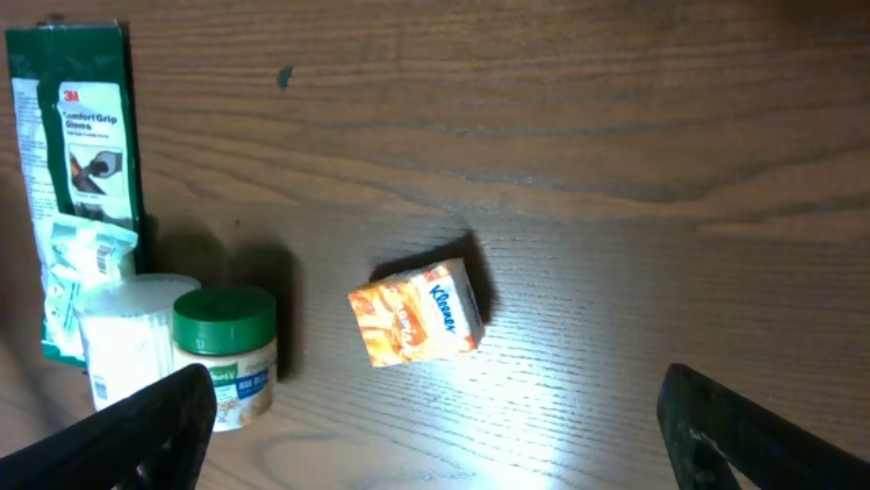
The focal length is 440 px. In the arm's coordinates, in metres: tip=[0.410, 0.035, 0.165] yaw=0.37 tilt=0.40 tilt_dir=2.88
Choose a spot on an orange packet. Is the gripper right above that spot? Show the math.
Orange packet: at (415, 308)
Spot straight below the gripper: (530, 248)
Offset right in the image ≈ -0.059 m
Offset up in the image ≈ -0.034 m
Image right, in the arm's axes = (cos(yaw), sin(yaw)) = (cos(0.37), sin(0.37)) = (0.932, 0.362)
Image up, in the arm's axes = (-sin(yaw), cos(yaw)) = (-0.362, 0.932)
Move = offset right · image right + offset up · image up = -0.059 · (0.932, 0.362) + (-0.034) · (-0.362, 0.932) = (-0.043, -0.053) m
New position = tip + move = (0.410, 0.035) + (-0.043, -0.053) = (0.367, -0.018) m
Length of the move = √((-0.043)² + (-0.053)²) = 0.068 m
Lined up (within 0.02 m)? 0.068 ≥ 0.02, so no
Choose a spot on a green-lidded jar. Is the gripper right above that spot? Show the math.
Green-lidded jar: at (222, 315)
Spot straight below the gripper: (530, 248)
Offset right in the image ≈ -0.187 m
Offset up in the image ≈ -0.048 m
Image right, in the arm's axes = (cos(yaw), sin(yaw)) = (cos(0.37), sin(0.37)) = (0.932, 0.362)
Image up, in the arm's axes = (-sin(yaw), cos(yaw)) = (-0.362, 0.932)
Move = offset right · image right + offset up · image up = -0.187 · (0.932, 0.362) + (-0.048) · (-0.362, 0.932) = (-0.157, -0.112) m
New position = tip + move = (0.410, 0.035) + (-0.157, -0.112) = (0.253, -0.077) m
Length of the move = √((-0.157)² + (-0.112)²) = 0.193 m
Lined up (within 0.02 m)? 0.193 ≥ 0.02, so no
